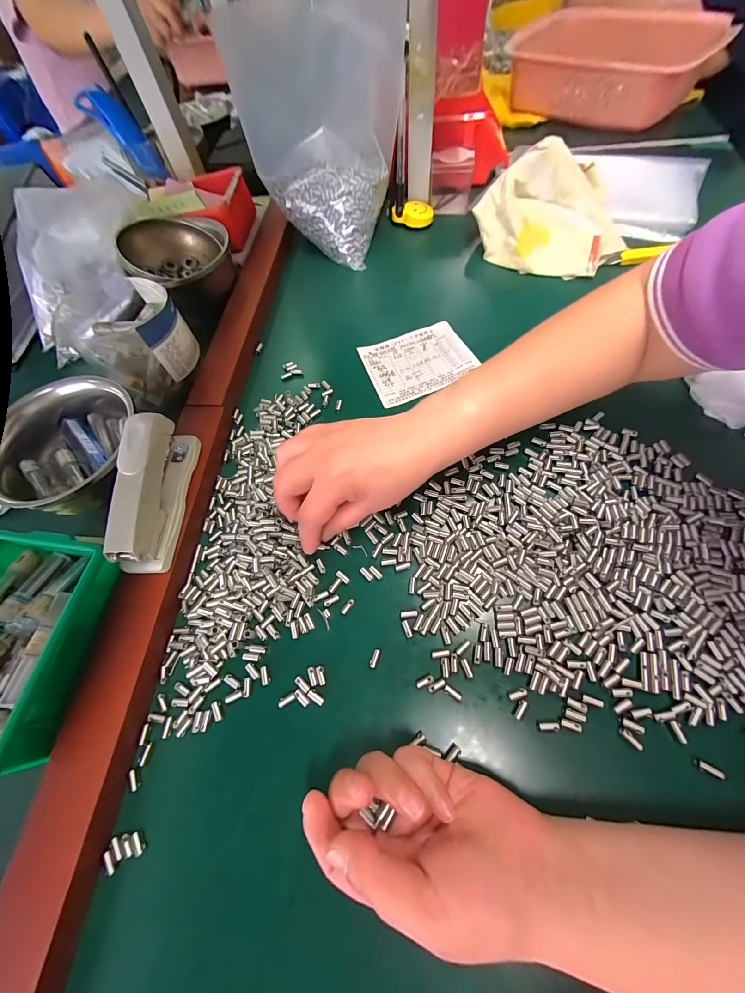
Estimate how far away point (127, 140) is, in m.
0.444
